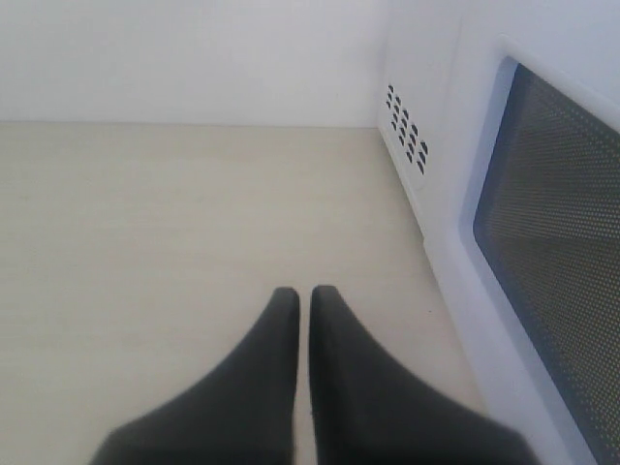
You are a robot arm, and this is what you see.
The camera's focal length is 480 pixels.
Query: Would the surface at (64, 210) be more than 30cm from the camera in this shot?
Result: yes
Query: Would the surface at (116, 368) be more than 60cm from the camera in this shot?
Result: no
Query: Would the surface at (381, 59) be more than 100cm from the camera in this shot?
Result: no
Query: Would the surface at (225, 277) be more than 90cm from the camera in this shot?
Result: no
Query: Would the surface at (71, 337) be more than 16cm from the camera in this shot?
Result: yes
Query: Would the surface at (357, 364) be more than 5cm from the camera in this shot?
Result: yes
